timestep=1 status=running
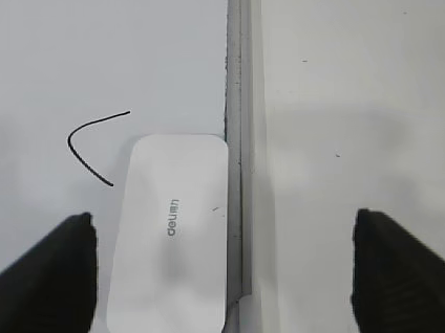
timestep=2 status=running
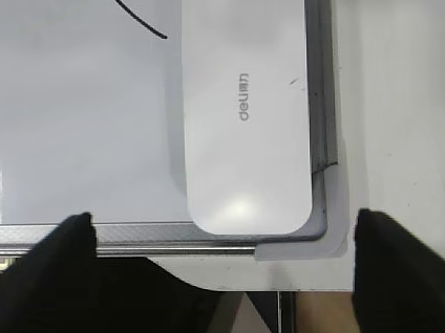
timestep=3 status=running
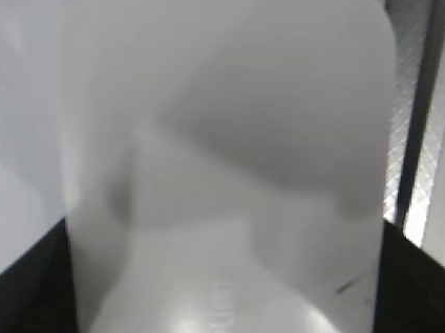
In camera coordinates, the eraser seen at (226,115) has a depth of 8.4 cm.
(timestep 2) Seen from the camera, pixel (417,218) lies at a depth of 27.0 cm.
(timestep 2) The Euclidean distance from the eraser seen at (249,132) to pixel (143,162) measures 7.1 cm.
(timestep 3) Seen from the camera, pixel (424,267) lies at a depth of 9.3 cm.
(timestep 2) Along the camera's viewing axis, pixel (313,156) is 26.4 cm out.
